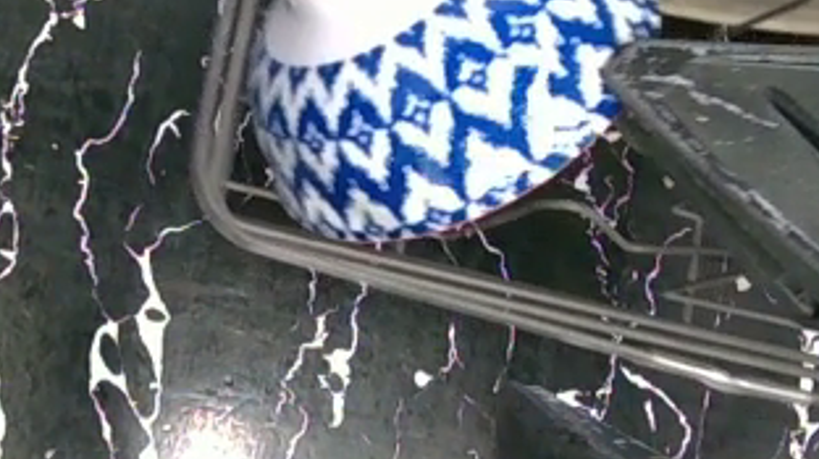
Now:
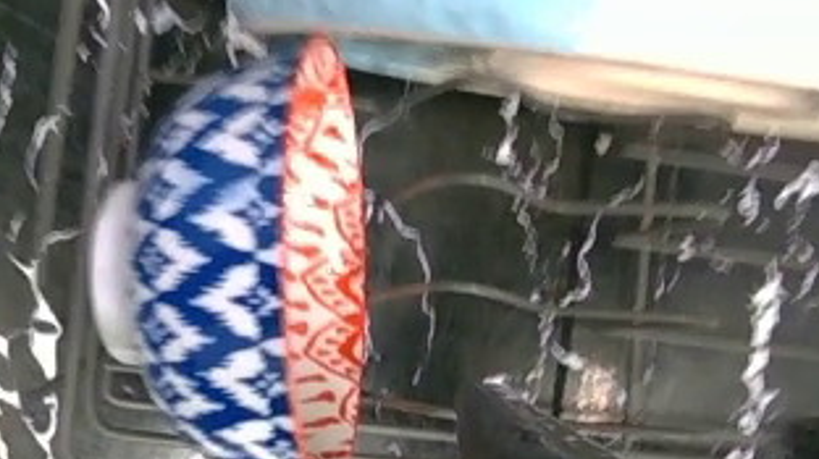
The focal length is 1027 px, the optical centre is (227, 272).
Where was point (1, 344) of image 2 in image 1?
[111, 328]
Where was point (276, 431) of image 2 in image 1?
moved
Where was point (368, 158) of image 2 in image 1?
hidden
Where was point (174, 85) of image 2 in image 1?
hidden
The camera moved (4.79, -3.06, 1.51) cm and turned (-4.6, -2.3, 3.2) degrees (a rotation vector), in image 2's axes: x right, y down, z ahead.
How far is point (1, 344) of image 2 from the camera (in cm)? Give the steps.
In image 1: (111, 328)
Lens distortion: small
With the camera's turn undone = (111, 328) rotated by (4.6, 2.3, -3.2) degrees = (154, 251)
Disparity in x = 154 - 1 = 153 px
Pixels from centre = 154 - 227 = -73 px
Depth = (focal length × move right - pixels from centre × move ahead) / disparity = (1027 × 4.79 - (-73) × 1.51) / 153 = (4919.33 - (-110.23)) / 153 = 5029.56 / 153 = 32.9 cm
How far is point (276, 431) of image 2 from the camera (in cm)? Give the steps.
In image 1: it moved, so can't triangulate
Depth by eye ≈ 21.6 cm
